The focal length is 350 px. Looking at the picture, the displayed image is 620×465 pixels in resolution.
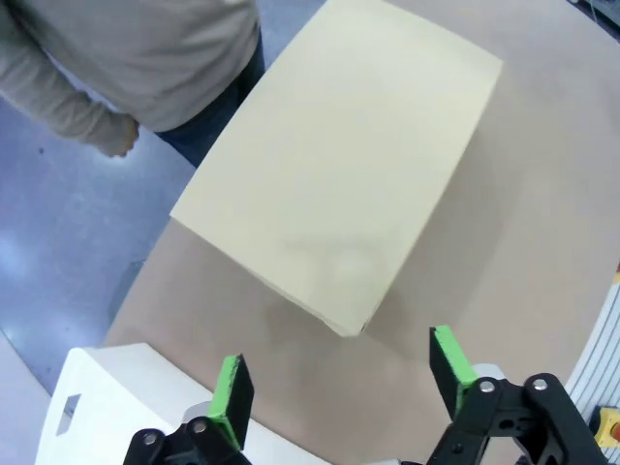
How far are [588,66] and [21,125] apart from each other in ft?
8.964

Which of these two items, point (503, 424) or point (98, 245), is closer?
point (503, 424)

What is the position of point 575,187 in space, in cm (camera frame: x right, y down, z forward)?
(39.3, -7.5, 41.2)

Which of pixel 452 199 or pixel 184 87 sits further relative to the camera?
pixel 184 87

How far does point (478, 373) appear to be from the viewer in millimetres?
101

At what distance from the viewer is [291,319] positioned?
42.8 cm

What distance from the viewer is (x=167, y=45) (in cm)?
44.5

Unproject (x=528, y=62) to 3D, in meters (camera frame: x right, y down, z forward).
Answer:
(0.351, -0.282, 0.439)

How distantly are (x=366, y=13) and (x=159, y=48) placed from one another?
0.310 m

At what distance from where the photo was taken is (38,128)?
164.0cm

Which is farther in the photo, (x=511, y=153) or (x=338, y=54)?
(x=511, y=153)

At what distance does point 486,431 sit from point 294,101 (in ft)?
1.066

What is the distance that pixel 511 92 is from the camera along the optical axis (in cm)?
43.6

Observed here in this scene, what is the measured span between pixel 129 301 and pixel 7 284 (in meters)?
1.931

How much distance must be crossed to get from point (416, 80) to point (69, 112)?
1.646 feet

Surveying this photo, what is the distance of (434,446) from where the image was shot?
1.279ft

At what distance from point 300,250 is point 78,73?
476 millimetres

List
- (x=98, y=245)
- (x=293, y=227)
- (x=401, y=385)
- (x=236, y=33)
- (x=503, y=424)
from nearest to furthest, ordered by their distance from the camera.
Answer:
(x=503, y=424) → (x=293, y=227) → (x=401, y=385) → (x=236, y=33) → (x=98, y=245)

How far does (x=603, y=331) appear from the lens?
49.1 cm

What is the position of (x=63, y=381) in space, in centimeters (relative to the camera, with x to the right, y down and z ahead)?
(-27.8, 16.2, 30.4)

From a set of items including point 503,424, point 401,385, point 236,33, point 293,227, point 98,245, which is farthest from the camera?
point 98,245

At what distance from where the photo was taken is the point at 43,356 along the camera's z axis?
58.30 inches

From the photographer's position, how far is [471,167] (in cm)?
42.9
